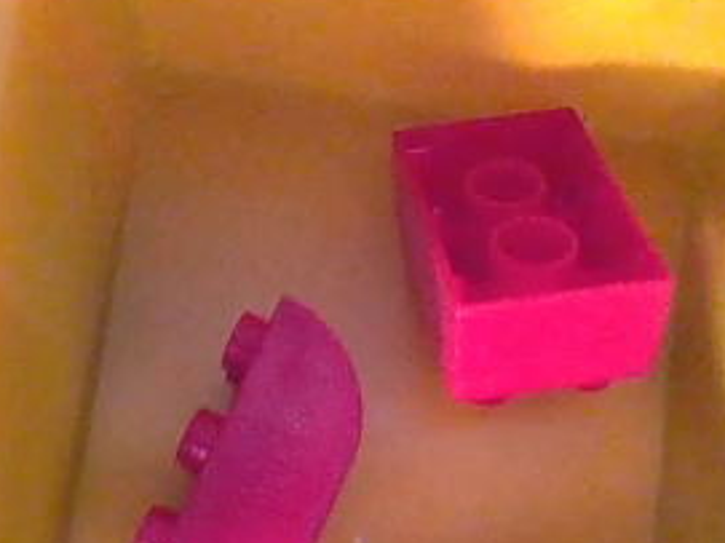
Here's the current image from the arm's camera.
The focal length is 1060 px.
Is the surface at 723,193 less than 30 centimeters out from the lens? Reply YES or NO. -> YES.
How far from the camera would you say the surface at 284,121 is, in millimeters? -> Roughly 189 millimeters.
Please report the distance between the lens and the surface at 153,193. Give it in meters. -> Roughly 0.184 meters.
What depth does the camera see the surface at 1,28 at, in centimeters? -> Roughly 11.1 centimeters.
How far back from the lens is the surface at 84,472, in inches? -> Roughly 6.8 inches.
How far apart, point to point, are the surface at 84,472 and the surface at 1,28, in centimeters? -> Roughly 8.6 centimeters.
